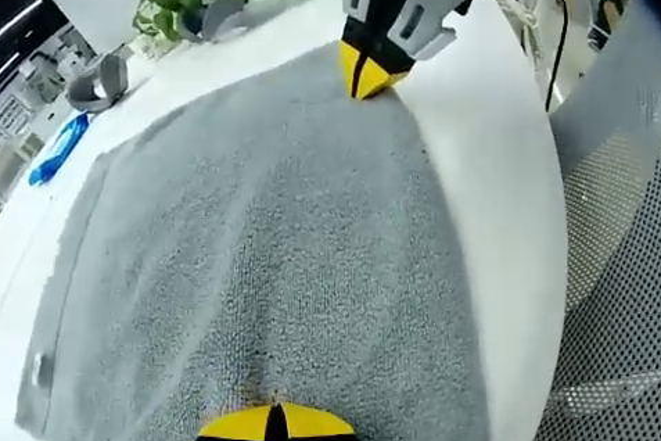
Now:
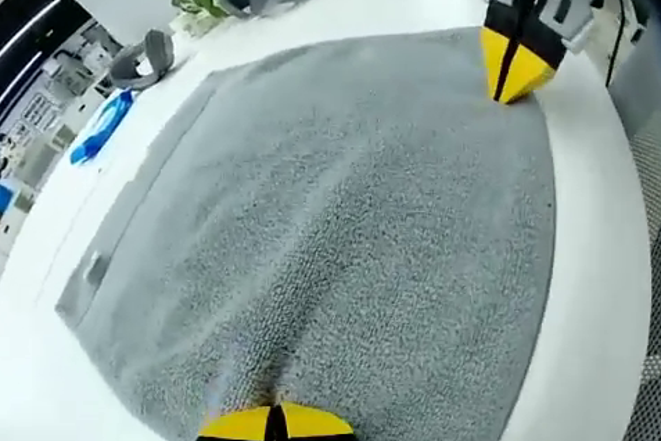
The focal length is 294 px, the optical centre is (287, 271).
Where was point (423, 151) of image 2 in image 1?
[302, 215]
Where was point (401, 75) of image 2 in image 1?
[308, 123]
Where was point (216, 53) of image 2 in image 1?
[169, 78]
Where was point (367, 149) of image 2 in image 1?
[251, 212]
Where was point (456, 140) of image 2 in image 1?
[340, 200]
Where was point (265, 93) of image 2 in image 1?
[184, 140]
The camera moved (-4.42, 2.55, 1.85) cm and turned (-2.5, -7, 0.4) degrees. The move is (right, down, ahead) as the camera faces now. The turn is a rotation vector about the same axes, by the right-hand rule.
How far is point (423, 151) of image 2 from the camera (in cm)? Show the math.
Match in image 1: (302, 215)
Lens distortion: too large to triangulate
Depth: about 13.1 cm
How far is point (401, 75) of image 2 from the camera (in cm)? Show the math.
Match in image 1: (308, 123)
Lens distortion: too large to triangulate
Depth: about 16.2 cm
